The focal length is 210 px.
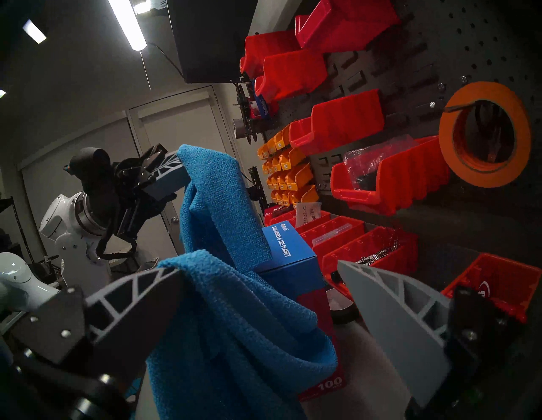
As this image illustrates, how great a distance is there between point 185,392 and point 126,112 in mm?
2952

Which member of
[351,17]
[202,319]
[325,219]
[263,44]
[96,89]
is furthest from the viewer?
[96,89]

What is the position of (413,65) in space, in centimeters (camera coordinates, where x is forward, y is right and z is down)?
(26.0, 22.2, -21.6)

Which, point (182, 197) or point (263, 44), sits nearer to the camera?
point (263, 44)

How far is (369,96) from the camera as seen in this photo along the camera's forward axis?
0.335m

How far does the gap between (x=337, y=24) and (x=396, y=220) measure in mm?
360

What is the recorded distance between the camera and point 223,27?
672 mm

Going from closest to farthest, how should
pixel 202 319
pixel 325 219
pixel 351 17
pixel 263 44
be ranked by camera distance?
pixel 202 319 → pixel 351 17 → pixel 263 44 → pixel 325 219

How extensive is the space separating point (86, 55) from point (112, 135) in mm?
963

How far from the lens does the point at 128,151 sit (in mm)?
2299

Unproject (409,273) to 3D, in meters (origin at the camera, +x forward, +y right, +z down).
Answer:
(0.351, 0.263, 0.122)

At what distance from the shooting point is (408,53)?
0.849 feet

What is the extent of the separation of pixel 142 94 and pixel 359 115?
2804mm

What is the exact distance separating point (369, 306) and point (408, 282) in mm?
19

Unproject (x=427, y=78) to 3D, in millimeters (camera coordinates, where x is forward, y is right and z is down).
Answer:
(250, 234, -190)

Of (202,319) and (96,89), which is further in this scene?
(96,89)

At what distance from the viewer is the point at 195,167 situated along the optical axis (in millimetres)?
205

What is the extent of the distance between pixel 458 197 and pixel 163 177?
404 mm

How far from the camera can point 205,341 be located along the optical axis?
0.314 feet

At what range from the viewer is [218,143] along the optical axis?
2540mm

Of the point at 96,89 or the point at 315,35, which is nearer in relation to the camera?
the point at 315,35

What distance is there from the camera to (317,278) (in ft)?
0.770

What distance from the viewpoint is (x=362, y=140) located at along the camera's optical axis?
43.2 centimetres
